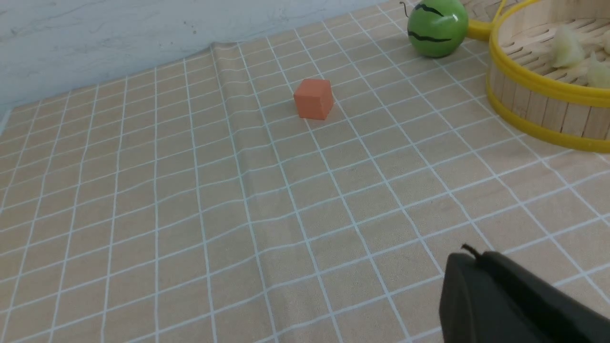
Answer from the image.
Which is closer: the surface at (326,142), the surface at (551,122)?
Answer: the surface at (551,122)
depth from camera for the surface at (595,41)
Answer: 47.9 centimetres
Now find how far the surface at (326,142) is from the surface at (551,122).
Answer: 22.7 centimetres
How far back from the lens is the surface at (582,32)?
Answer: 50.1 centimetres
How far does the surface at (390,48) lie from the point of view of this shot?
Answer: 61.8 centimetres
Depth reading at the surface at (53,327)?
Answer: 38.7 centimetres
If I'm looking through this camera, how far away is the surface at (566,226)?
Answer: 35.8 centimetres
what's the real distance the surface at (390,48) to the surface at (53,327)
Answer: 52.5 centimetres
